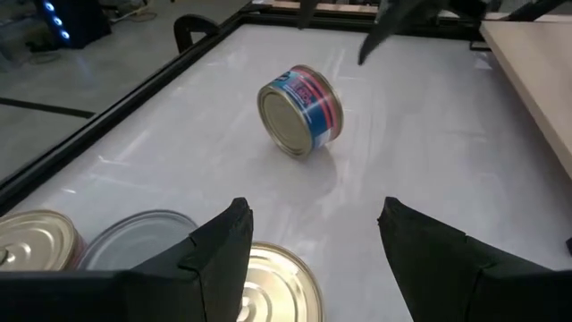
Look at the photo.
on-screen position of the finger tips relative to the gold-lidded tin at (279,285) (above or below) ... above
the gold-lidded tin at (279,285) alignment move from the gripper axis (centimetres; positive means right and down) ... -2, 7
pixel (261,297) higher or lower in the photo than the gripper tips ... lower
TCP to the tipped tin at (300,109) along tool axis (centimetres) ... 16
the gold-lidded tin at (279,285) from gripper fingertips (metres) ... 0.08
